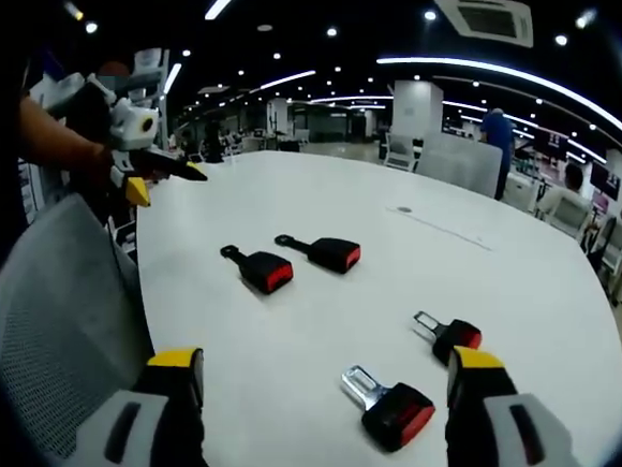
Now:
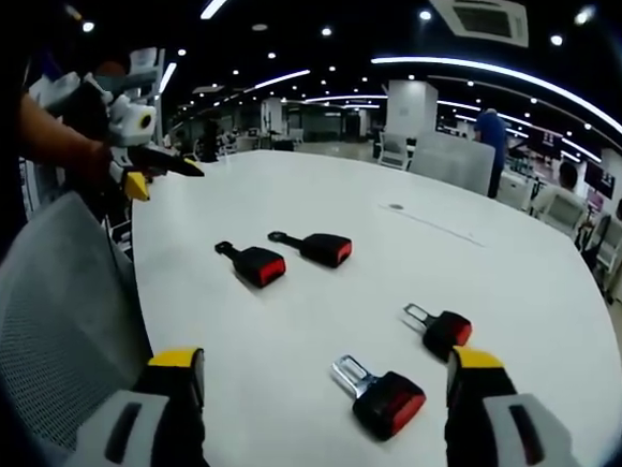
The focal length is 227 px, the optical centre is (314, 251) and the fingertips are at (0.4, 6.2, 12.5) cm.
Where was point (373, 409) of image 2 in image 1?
[382, 421]
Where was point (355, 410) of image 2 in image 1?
[364, 422]
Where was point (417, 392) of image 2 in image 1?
[427, 404]
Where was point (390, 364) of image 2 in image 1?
[399, 374]
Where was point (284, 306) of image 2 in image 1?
[292, 313]
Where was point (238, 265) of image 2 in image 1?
[244, 271]
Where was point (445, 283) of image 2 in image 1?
[454, 288]
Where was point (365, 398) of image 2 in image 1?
[374, 410]
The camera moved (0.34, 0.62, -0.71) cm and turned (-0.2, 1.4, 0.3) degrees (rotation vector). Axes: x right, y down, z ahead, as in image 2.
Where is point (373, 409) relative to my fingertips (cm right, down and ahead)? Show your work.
In image 1: (382, 421)
Lens distortion: too large to triangulate
Depth by eye ≈ 13.5 cm
Right of the camera ≈ 4.4 cm
Down from the camera ≈ 11.8 cm
From the fingertips = (right, down, depth) − fingertips = (4.4, 11.8, 13.5) − (0.4, 6.2, 12.5) = (4.0, 5.6, 1.0) cm
Between the fingers? no
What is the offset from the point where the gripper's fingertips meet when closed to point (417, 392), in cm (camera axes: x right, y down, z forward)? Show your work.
In image 1: (427, 404)
Lens distortion: too large to triangulate
Depth by eye ≈ 14.1 cm
Right of the camera ≈ 8.2 cm
Down from the camera ≈ 11.2 cm
From the fingertips = (right, down, depth) − fingertips = (8.2, 11.2, 14.1) − (0.4, 6.2, 12.5) = (7.8, 5.0, 1.6) cm
Between the fingers? no
